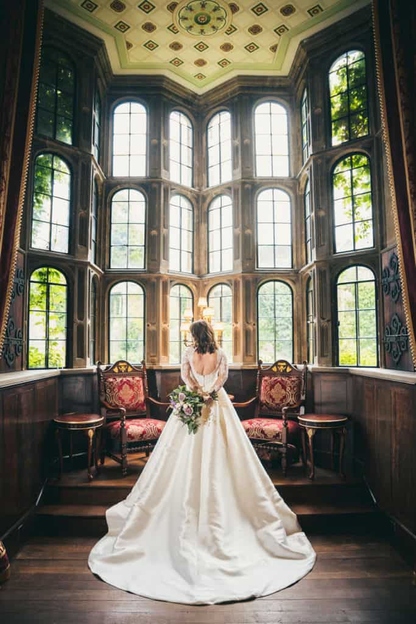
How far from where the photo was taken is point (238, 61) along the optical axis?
245 inches

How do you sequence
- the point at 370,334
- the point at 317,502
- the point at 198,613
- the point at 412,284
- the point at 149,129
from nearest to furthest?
the point at 198,613 → the point at 412,284 → the point at 317,502 → the point at 370,334 → the point at 149,129

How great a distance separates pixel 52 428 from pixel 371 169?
4.85 meters

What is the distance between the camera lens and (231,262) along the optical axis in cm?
641

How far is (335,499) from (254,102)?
5858mm

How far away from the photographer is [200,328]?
11.9 ft

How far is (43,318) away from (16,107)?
2.64m

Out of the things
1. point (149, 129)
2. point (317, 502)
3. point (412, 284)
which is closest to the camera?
point (412, 284)

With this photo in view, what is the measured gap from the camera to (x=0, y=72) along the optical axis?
2.78 metres

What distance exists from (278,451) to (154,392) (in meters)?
2.14

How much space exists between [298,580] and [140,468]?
2186 mm

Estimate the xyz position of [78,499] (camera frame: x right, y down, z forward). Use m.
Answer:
(-1.26, 1.82, 3.92)

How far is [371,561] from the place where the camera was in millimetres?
3107

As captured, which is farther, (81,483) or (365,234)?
(365,234)

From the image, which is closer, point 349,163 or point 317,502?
point 317,502

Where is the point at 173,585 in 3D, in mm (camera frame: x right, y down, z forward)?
(-221, 1778, 2619)

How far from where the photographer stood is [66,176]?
5375 millimetres

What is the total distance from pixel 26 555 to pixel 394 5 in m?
5.04

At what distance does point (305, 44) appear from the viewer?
567cm

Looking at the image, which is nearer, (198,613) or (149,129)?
(198,613)

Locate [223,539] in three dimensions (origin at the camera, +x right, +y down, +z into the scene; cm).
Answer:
(11, 163, 288)

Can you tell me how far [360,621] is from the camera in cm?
239

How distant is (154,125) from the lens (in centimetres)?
646
